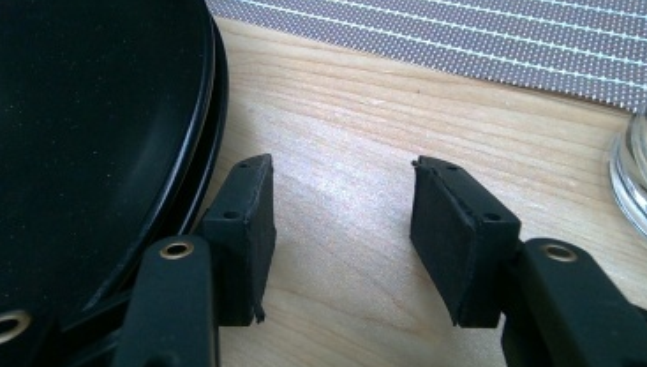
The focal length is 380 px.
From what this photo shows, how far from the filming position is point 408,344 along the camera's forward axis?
0.322 ft

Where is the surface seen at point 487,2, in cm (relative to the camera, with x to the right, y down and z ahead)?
(6.7, -7.4, 15.6)

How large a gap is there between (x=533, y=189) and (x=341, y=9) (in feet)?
0.346

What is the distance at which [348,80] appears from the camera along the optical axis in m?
0.143

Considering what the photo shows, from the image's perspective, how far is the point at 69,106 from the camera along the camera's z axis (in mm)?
130

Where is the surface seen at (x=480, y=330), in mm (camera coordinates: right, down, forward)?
(40, 37, 98)

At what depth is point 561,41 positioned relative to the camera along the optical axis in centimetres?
14.2

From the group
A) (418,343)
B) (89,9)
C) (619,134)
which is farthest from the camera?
(89,9)

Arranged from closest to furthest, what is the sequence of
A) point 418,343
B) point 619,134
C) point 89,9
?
point 418,343 < point 619,134 < point 89,9

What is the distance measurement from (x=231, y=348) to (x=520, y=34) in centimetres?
14.8

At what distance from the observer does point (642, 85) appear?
12.9 centimetres

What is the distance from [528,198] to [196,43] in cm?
10.7

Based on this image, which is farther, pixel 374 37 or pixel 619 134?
pixel 374 37

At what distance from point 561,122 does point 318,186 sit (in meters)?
0.082

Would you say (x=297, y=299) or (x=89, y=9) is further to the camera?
(x=89, y=9)

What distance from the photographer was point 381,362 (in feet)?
0.318

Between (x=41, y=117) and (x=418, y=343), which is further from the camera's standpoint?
(x=41, y=117)

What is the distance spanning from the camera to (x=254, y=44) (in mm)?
158

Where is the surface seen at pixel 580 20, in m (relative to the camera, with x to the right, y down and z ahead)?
(0.098, -0.062, 0.146)

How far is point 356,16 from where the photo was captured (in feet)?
0.524

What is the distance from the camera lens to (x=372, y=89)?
140mm

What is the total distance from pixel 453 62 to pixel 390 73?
0.93 inches

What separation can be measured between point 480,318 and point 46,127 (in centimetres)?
14.5
